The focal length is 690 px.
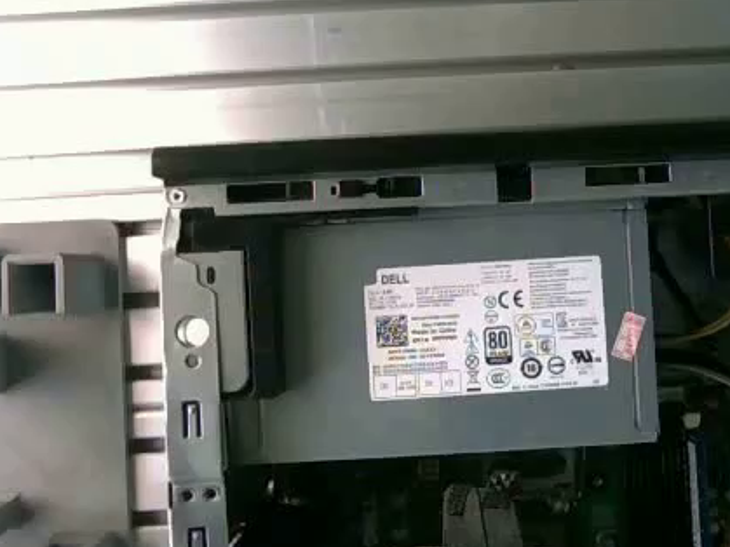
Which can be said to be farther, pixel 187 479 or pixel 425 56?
pixel 425 56

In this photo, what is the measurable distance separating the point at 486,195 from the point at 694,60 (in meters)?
0.234

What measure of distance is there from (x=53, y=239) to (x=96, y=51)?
10.7 centimetres

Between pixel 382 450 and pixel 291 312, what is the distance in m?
0.053

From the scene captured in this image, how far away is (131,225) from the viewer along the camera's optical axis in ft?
1.300

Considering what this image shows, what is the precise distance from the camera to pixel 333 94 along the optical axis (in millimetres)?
385

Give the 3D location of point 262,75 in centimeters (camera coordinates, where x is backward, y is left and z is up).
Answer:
(-38.9, 5.7, 11.0)

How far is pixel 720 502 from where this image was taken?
0.345 metres

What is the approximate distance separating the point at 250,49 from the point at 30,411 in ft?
0.758

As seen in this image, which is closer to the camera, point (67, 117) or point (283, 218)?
point (283, 218)

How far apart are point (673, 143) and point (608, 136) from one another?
0.067ft

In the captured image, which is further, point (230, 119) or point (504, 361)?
point (230, 119)

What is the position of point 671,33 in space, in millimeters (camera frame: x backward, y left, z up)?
(-367, -172, 135)

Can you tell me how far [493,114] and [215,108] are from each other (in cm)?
15.5

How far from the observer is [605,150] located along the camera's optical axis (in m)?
0.208

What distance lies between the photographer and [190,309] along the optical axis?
21.6 centimetres

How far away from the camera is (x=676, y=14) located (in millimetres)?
367

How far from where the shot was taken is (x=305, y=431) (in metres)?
0.227

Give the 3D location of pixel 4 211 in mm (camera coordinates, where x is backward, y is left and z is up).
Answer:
(-402, 199, 35)

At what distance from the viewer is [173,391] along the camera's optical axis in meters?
0.217

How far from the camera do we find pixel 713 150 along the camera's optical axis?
20.5 centimetres
